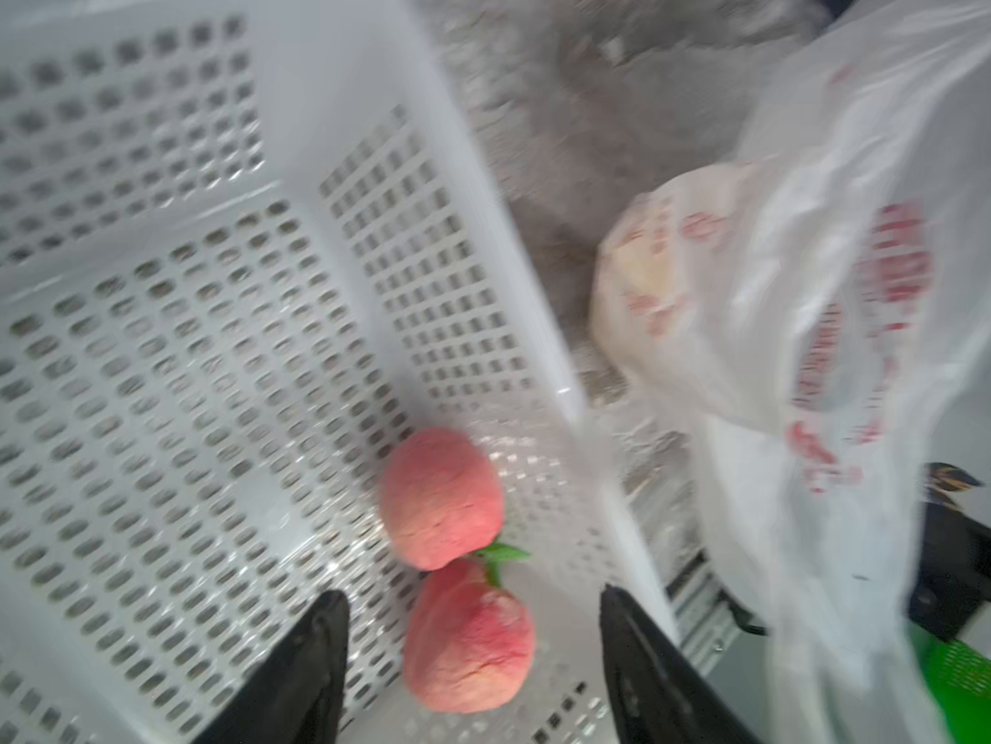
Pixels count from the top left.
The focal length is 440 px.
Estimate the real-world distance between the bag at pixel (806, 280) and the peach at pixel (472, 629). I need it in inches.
8.3 inches.
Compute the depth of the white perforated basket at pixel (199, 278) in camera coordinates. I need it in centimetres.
21.1 centimetres.
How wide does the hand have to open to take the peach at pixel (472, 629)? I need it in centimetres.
7.0 centimetres.
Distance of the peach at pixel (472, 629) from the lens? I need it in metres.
0.229 metres.
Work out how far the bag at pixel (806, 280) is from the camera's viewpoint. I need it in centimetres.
15.8 centimetres.
